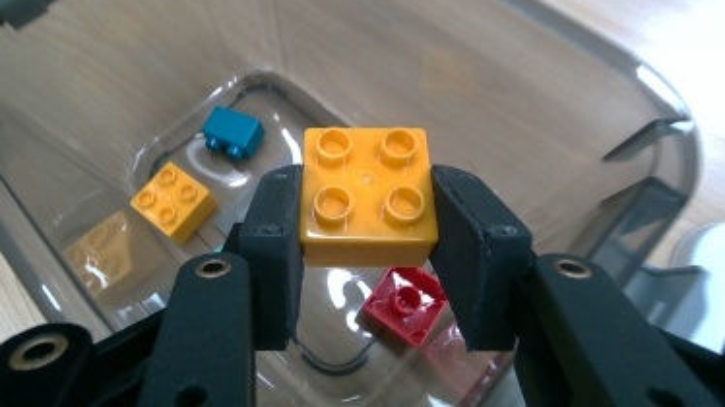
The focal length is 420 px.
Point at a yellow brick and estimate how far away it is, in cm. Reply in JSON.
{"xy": [175, 202], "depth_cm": 22.5}
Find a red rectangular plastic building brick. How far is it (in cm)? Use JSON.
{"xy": [406, 301], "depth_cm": 20.2}
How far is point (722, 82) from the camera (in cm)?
27.2
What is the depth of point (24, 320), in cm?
22.6
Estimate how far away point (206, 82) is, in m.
0.28
